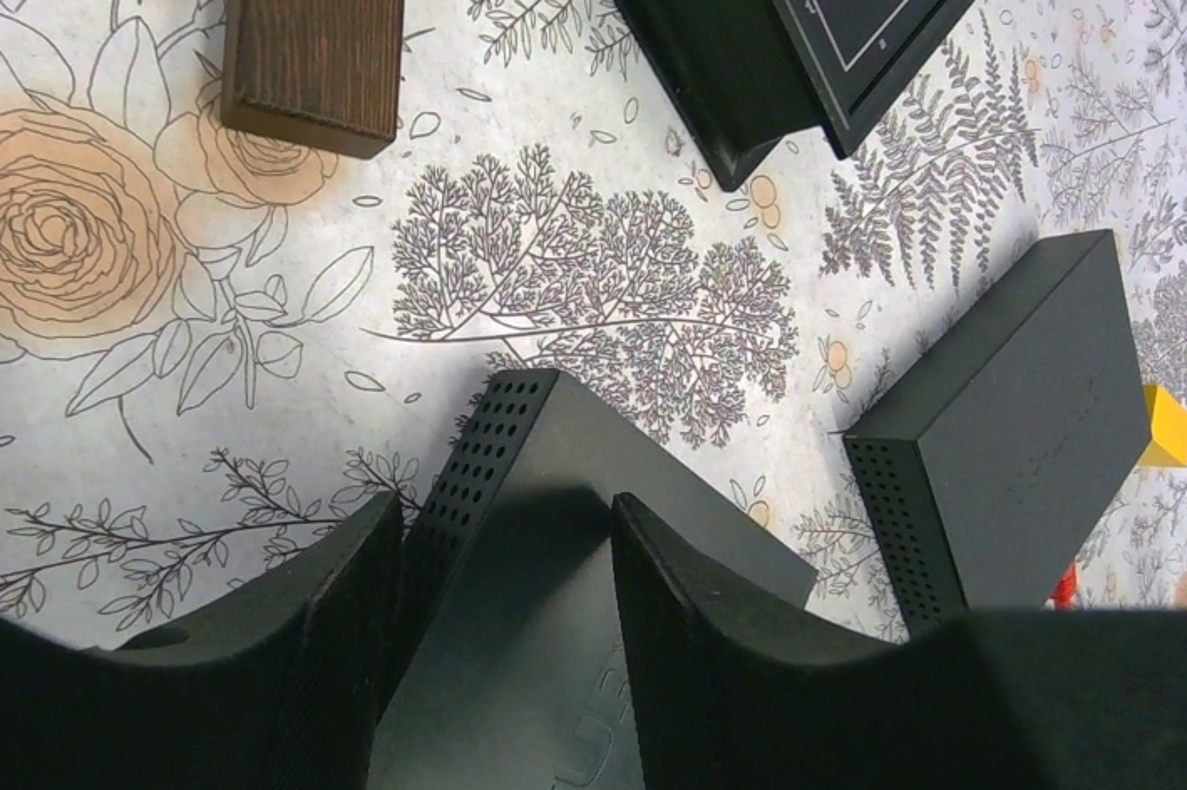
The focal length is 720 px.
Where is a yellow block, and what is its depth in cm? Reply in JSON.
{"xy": [1174, 425], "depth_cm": 32.5}
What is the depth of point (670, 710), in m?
0.089
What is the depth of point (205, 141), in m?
0.131
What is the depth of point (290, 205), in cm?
14.0
